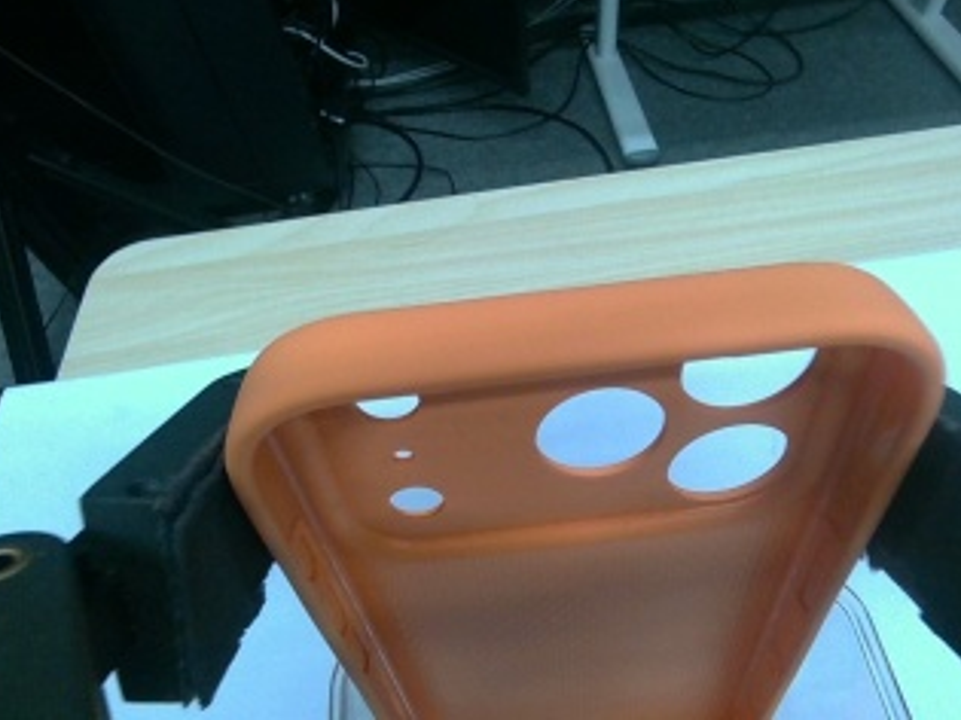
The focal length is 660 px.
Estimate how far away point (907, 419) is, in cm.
6.8
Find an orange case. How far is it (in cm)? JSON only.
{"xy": [593, 593], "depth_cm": 9.5}
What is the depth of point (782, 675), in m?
0.104
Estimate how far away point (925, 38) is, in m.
1.425
